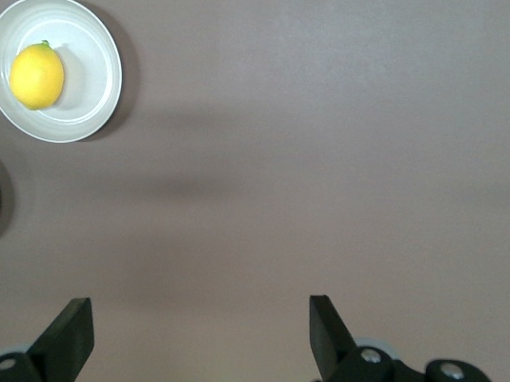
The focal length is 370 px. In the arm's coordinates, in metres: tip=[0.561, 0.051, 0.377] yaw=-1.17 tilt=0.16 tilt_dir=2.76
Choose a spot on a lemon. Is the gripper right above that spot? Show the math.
Lemon: pixel (36, 72)
Where the gripper would land: (245, 149)
Error right in the image ≈ -0.263 m
Error up in the image ≈ 0.110 m
Image right, in the arm's axes = (cos(yaw), sin(yaw)) = (cos(-1.17), sin(-1.17)) = (0.390, -0.921)
Image up, in the arm's axes = (-sin(yaw), cos(yaw)) = (0.921, 0.390)
Move = error right · image right + error up · image up = -0.263 · (0.390, -0.921) + 0.110 · (0.921, 0.390) = (-0.001, 0.285) m
Goal = tip + move = (0.561, 0.051) + (-0.001, 0.285) = (0.560, 0.336) m
Length of the move = √((-0.001)² + 0.285²) = 0.285 m
Lined up (within 0.02 m)? 0.285 ≥ 0.02, so no
